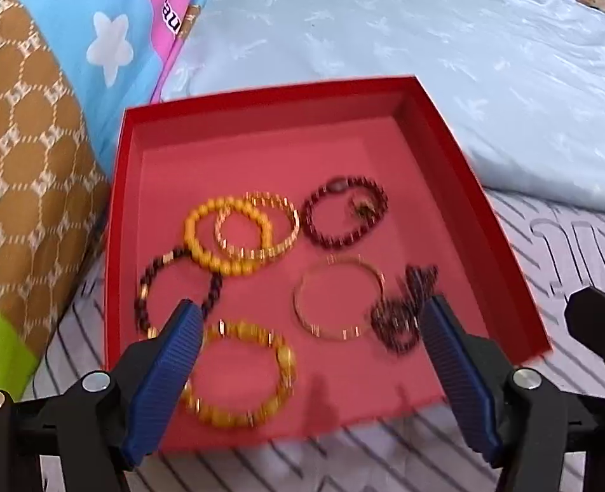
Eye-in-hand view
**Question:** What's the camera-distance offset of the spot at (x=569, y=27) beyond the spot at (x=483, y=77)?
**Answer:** 208 millimeters farther.

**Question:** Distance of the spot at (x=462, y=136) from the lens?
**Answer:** 326 millimeters.

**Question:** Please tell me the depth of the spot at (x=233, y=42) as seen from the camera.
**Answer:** The spot at (x=233, y=42) sits about 408 millimeters away.

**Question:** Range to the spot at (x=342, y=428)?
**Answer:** Somewhere near 212 millimeters.

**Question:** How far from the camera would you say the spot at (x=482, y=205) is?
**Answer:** The spot at (x=482, y=205) sits about 241 millimeters away.

